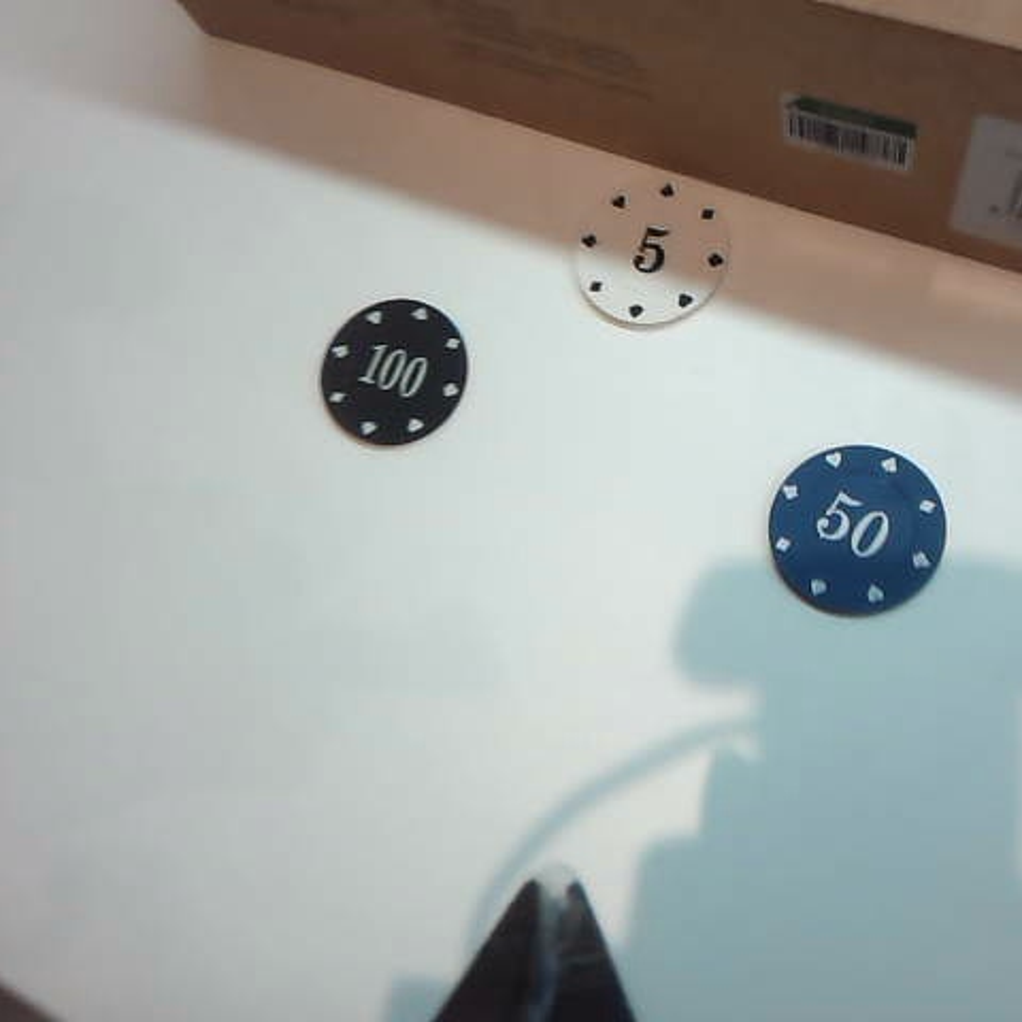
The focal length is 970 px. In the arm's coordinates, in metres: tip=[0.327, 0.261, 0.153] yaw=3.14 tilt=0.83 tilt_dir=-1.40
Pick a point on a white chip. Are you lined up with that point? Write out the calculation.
White chip: pixel (652, 243)
Going straight down, the gripper lands at: (707, 827)
Error right in the image ≈ -0.012 m
Error up in the image ≈ 0.136 m
Image right, in the arm's axes = (cos(yaw), sin(yaw)) = (cos(3.14), sin(3.14)) = (-1.000, 0.002)
Image up, in the arm's axes = (-sin(yaw), cos(yaw)) = (-0.002, -1.000)
Move = error right · image right + error up · image up = -0.012 · (-1.000, 0.002) + 0.136 · (-0.002, -1.000) = (0.012, -0.136) m
New position = tip + move = (0.327, 0.261) + (0.012, -0.136) = (0.339, 0.125) m
Distance to move = √(0.012² + (-0.136)²) = 0.137 m
Lined up (within 0.02 m)? 0.137 ≥ 0.02, so no
